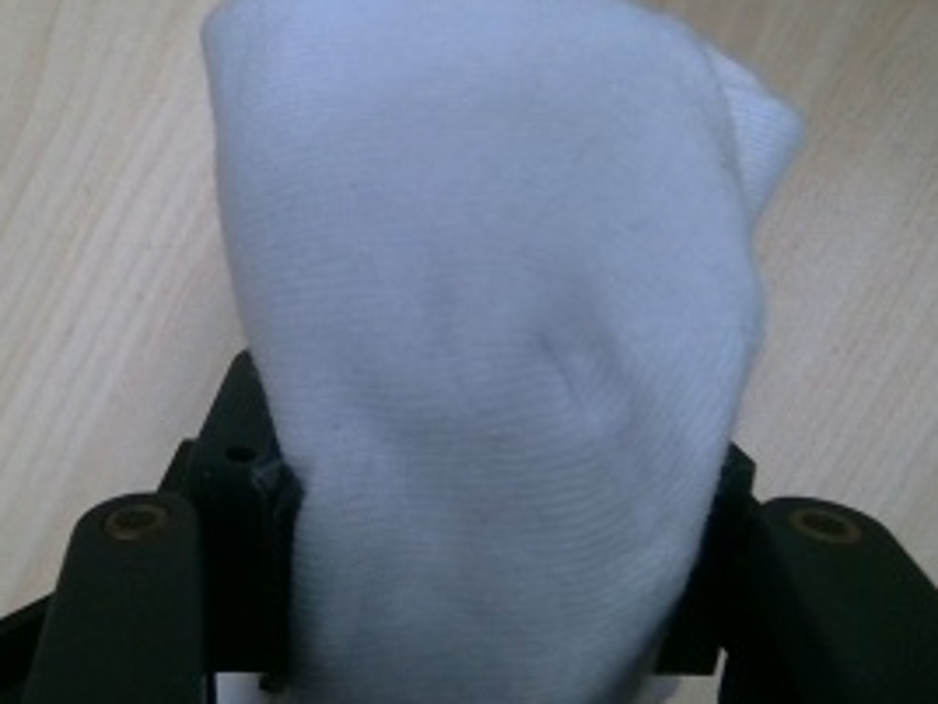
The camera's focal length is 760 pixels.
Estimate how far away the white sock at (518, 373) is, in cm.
7.8
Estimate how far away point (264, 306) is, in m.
0.080
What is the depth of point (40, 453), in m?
0.179
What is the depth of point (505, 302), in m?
0.075
